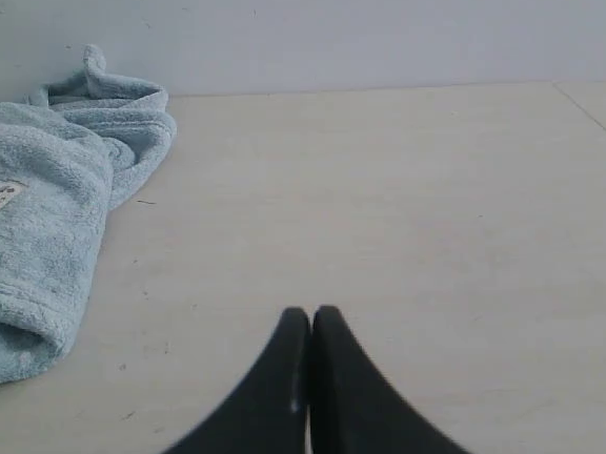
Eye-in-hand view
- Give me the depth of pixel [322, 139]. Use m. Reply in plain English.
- In this image, the depth of pixel [322, 139] is roughly 0.553 meters.
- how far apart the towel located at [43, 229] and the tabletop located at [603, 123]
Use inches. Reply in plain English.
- The tabletop located at [603, 123] lies at a distance from the towel located at [43, 229] of about 22.0 inches.
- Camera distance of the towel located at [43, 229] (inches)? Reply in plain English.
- From the viewpoint of this photo, the towel located at [43, 229] is 15.1 inches away.
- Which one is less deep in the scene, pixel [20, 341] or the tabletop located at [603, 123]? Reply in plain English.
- Between pixel [20, 341] and the tabletop located at [603, 123], the one more in the foreground is pixel [20, 341].
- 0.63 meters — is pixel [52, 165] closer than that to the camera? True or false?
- true
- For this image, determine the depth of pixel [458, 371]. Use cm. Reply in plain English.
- The distance from the camera to pixel [458, 371] is 31.4 centimeters.
